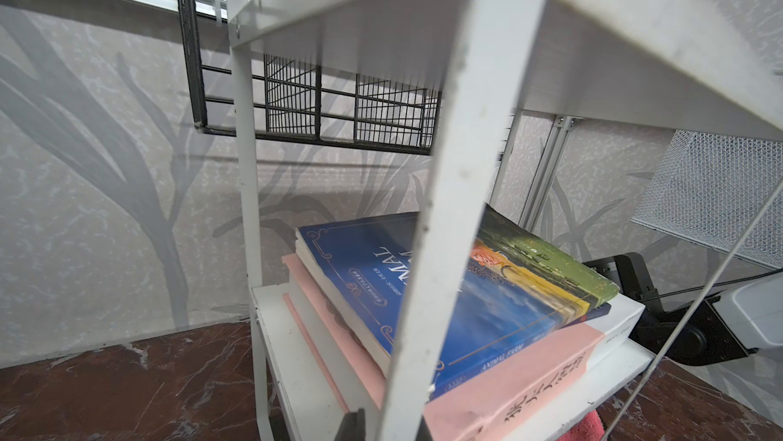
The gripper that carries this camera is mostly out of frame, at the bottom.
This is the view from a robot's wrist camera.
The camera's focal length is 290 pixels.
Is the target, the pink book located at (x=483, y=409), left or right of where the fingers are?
right
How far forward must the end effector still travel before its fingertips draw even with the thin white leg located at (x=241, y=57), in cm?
approx. 14.3 cm
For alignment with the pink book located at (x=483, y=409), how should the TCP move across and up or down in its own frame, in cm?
right: 4.7 cm and down: 3.1 cm
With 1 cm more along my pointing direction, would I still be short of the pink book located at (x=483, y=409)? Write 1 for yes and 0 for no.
1
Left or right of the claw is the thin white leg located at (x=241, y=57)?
left
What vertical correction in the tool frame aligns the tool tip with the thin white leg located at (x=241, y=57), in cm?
up: 11.0 cm
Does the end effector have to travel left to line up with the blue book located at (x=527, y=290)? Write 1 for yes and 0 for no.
0
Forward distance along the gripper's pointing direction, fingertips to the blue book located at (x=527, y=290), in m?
approx. 0.107 m
